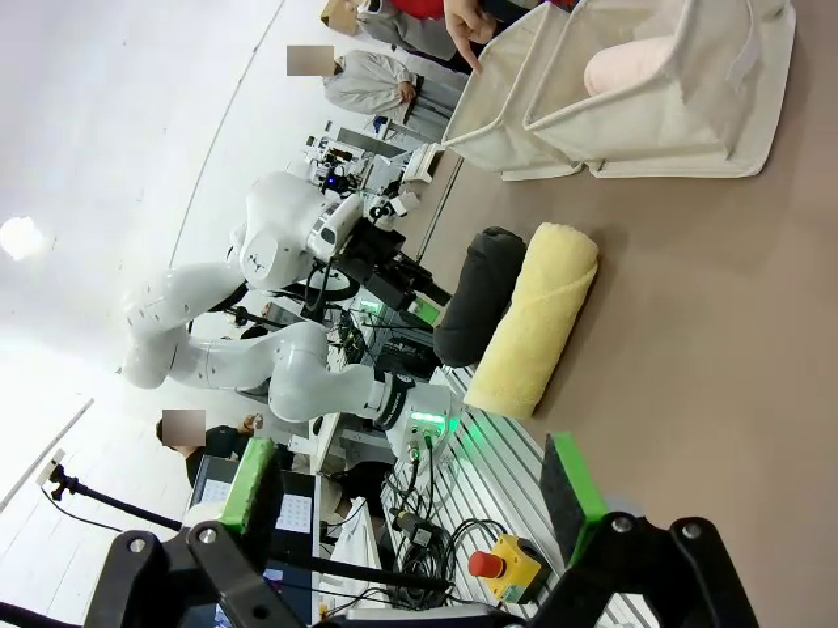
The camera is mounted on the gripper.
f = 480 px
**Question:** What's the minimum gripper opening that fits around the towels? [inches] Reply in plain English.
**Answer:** That'd be about 3 inches.

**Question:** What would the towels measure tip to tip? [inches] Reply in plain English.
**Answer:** Around 8 inches, longest side.

